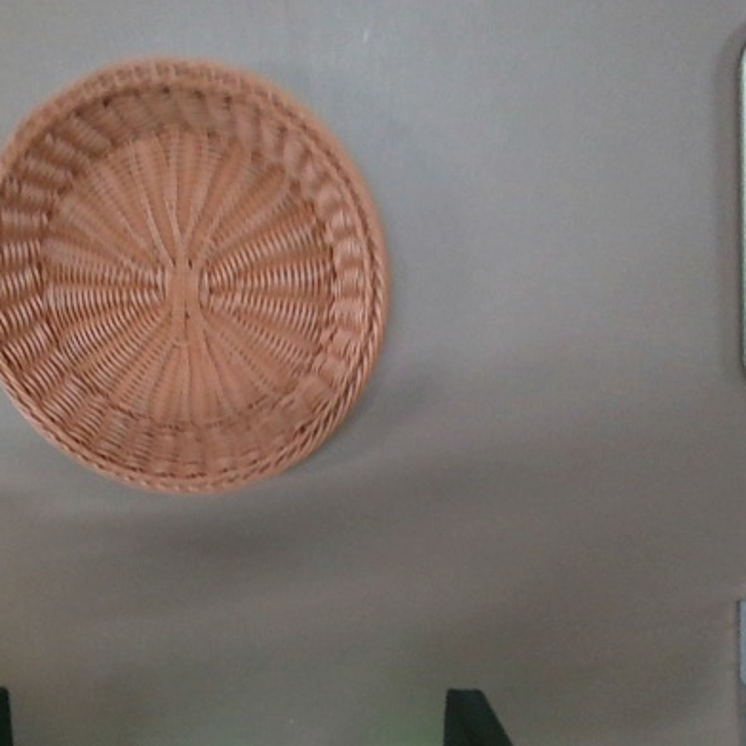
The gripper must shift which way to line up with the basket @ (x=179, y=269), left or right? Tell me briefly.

That's left.

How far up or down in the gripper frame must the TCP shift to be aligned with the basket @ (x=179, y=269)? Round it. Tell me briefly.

13 cm up relative to the gripper axis.

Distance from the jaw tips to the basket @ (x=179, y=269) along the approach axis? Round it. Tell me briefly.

Approximately 41 cm.

